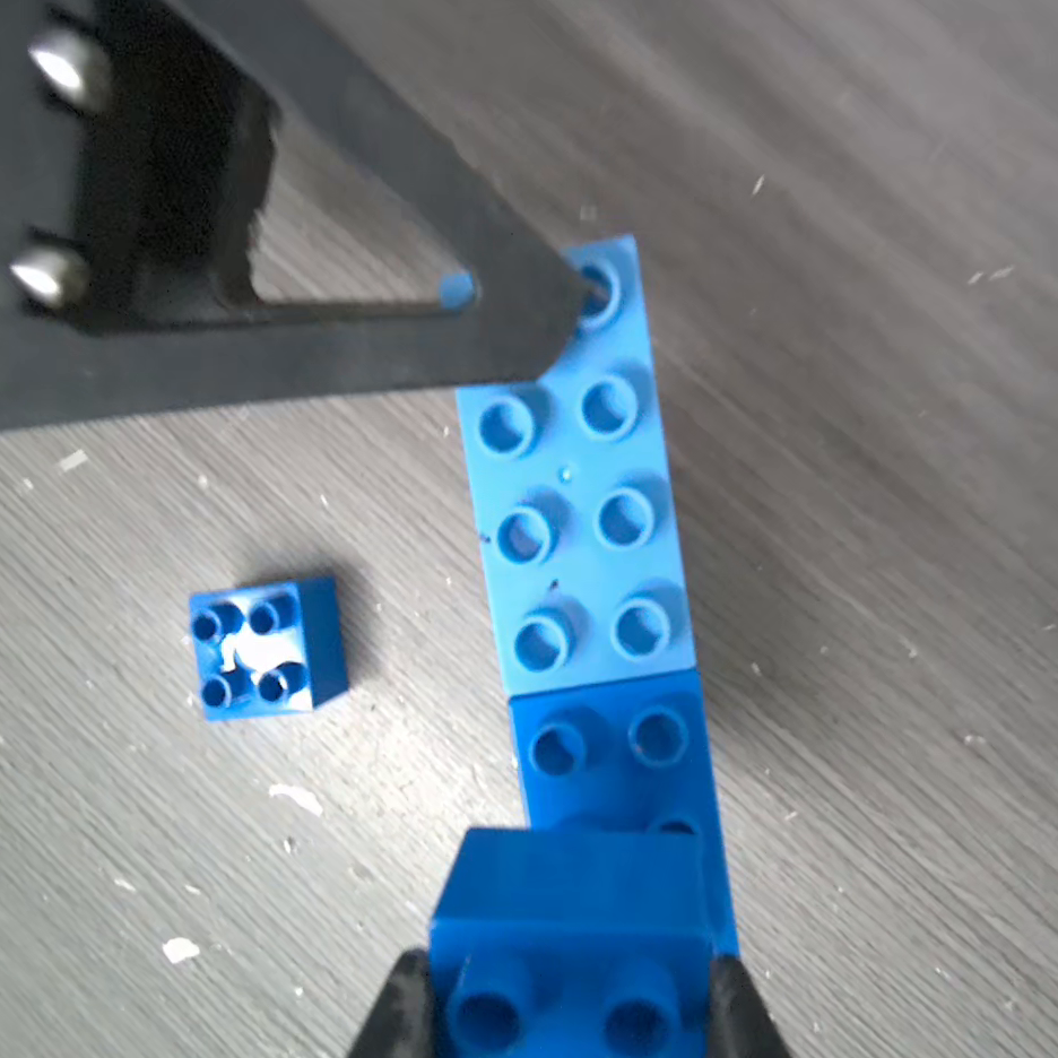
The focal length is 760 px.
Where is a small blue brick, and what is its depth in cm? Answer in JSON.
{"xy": [262, 631], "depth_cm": 19.1}
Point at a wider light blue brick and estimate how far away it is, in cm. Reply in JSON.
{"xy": [563, 443], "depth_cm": 11.4}
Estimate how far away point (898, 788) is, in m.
0.189
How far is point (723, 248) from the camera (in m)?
0.187
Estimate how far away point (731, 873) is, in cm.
19.7
